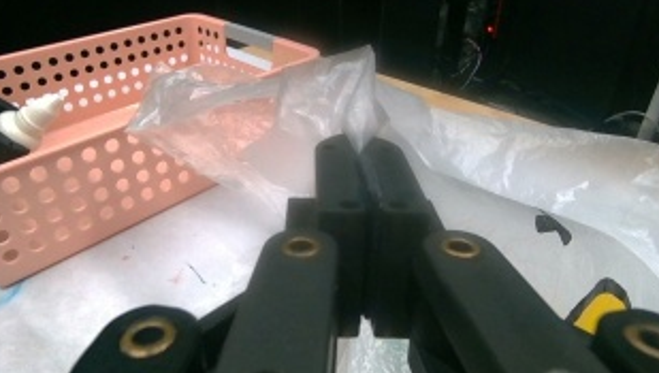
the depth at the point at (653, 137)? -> 146.6 centimetres
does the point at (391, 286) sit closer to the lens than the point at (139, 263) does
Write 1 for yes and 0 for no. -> 1
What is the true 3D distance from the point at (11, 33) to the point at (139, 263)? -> 83.4 centimetres
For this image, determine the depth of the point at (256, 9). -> 134.4 centimetres
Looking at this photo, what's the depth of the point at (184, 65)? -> 52.4 centimetres
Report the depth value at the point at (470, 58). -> 185.4 centimetres
